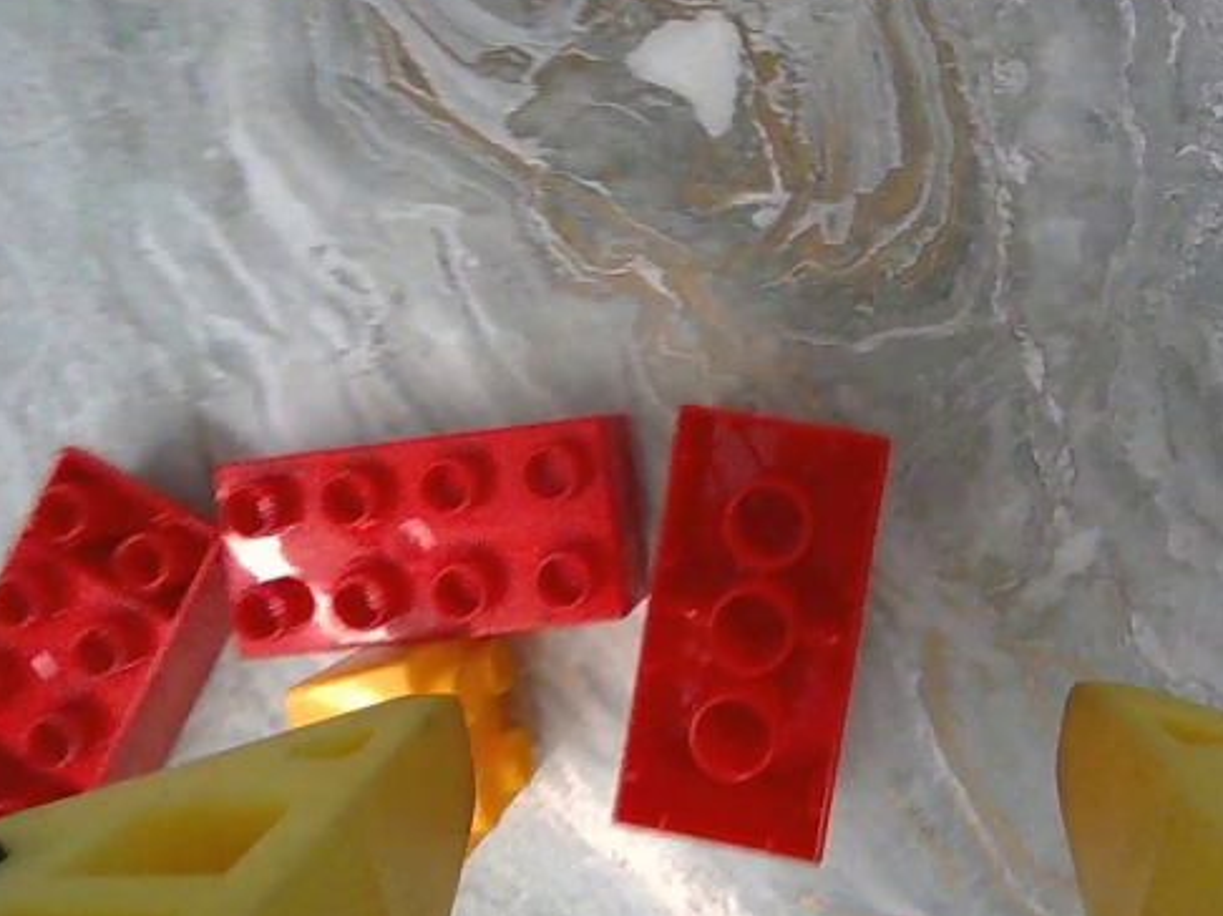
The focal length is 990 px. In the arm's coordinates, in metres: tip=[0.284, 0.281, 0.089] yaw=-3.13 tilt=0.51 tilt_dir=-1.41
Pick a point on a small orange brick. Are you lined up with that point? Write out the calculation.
Small orange brick: pixel (494, 723)
Where the gripper would land: (793, 628)
Offset right in the picture ≈ -0.049 m
Offset up in the picture ≈ -0.017 m
Picture right, in the arm's axes = (cos(yaw), sin(yaw)) = (cos(-3.13), sin(-3.13)) = (-1.000, -0.012)
Picture up, in the arm's axes = (-sin(yaw), cos(yaw)) = (0.012, -1.000)
Move = offset right · picture right + offset up · picture up = -0.049 · (-1.000, -0.012) + (-0.017) · (0.012, -1.000) = (0.049, 0.018) m
New position = tip + move = (0.284, 0.281) + (0.049, 0.018) = (0.333, 0.299) m
Length of the move = √(0.049² + 0.018²) = 0.052 m
Lined up (within 0.02 m)? 0.052 ≥ 0.02, so no
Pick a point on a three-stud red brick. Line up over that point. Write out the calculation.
Three-stud red brick: pixel (753, 630)
Where the gripper would land: (793, 628)
Offset right in the picture ≈ -0.006 m
Offset up in the picture ≈ -0.001 m
Picture right, in the arm's axes = (cos(yaw), sin(yaw)) = (cos(-3.13), sin(-3.13)) = (-1.000, -0.012)
Picture up, in the arm's axes = (-sin(yaw), cos(yaw)) = (0.012, -1.000)
Move = offset right · picture right + offset up · picture up = -0.006 · (-1.000, -0.012) + (-0.001) · (0.012, -1.000) = (0.006, 0.001) m
New position = tip + move = (0.284, 0.281) + (0.006, 0.001) = (0.290, 0.282) m
Length of the move = √(0.006² + 0.001²) = 0.006 m
Lined up to begin with (within 0.02 m)? 0.006 < 0.02, so yes
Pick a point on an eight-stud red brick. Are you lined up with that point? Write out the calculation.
Eight-stud red brick: pixel (426, 529)
Where the gripper would land: (793, 628)
Offset right in the picture ≈ -0.057 m
Offset up in the picture ≈ 0.015 m
Picture right, in the arm's axes = (cos(yaw), sin(yaw)) = (cos(-3.13), sin(-3.13)) = (-1.000, -0.012)
Picture up, in the arm's axes = (-sin(yaw), cos(yaw)) = (0.012, -1.000)
Move = offset right · picture right + offset up · picture up = -0.057 · (-1.000, -0.012) + 0.015 · (0.012, -1.000) = (0.057, -0.014) m
New position = tip + move = (0.284, 0.281) + (0.057, -0.014) = (0.341, 0.267) m
Length of the move = √(0.057² + (-0.014)²) = 0.059 m
Lined up (within 0.02 m)? 0.059 ≥ 0.02, so no
